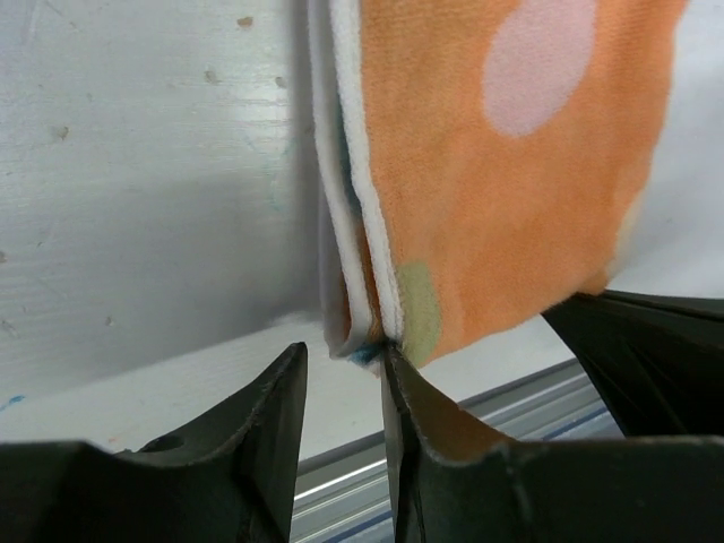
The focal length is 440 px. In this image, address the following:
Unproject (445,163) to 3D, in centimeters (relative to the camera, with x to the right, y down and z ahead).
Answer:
(2.3, -3.4, 13.5)

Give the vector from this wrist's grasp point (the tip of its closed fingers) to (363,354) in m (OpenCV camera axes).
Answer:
(0.006, 0.002, 0.001)

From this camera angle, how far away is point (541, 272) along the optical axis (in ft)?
0.55

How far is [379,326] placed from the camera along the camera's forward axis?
0.468 ft

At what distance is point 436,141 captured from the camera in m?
0.13

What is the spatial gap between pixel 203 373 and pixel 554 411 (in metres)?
0.26

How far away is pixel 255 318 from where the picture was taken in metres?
0.15

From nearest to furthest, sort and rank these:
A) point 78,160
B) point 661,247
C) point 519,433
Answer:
point 78,160, point 661,247, point 519,433

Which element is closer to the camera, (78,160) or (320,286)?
(78,160)

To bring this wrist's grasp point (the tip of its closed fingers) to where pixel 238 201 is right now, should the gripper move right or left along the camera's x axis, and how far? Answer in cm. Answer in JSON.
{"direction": "left", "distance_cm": 3.0}

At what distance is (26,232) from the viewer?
0.11 meters

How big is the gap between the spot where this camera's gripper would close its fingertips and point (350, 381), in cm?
5.5

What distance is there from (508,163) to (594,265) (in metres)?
0.06

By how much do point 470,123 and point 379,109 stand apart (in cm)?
3.4

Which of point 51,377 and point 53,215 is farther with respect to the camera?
point 51,377

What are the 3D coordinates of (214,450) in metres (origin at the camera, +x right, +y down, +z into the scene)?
(-0.023, 0.027, 0.066)

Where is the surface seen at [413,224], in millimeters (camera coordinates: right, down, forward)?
(13, -15, 135)

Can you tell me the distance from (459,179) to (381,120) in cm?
3.6

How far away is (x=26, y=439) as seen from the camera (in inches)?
5.46

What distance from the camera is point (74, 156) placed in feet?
0.34

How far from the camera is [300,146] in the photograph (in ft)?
0.42

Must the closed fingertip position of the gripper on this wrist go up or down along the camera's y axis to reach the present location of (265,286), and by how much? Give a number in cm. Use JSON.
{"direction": "up", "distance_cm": 2.0}

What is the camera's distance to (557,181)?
15.9 cm

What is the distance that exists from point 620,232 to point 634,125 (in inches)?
1.60

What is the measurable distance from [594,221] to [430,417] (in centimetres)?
12.3

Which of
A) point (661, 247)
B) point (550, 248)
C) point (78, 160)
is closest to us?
point (78, 160)
